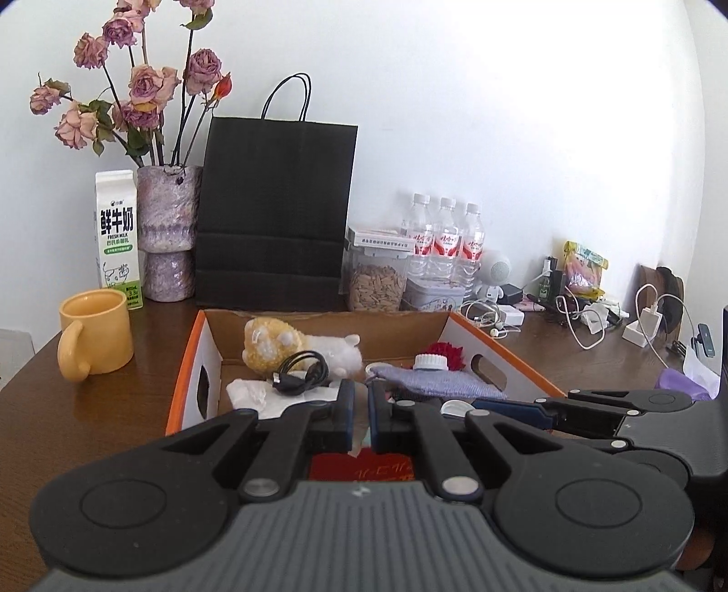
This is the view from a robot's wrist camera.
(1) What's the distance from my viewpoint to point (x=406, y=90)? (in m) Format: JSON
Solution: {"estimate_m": 0.596}
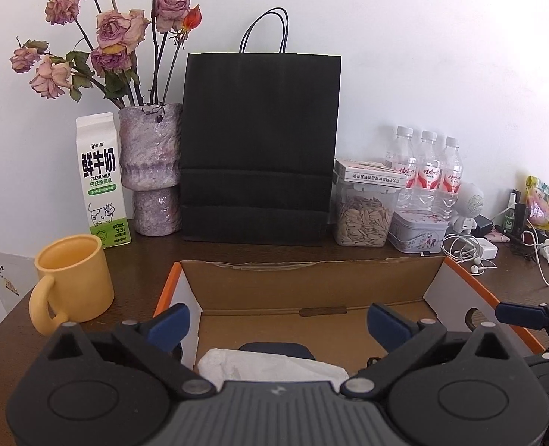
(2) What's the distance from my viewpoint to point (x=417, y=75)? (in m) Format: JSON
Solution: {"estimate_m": 0.475}
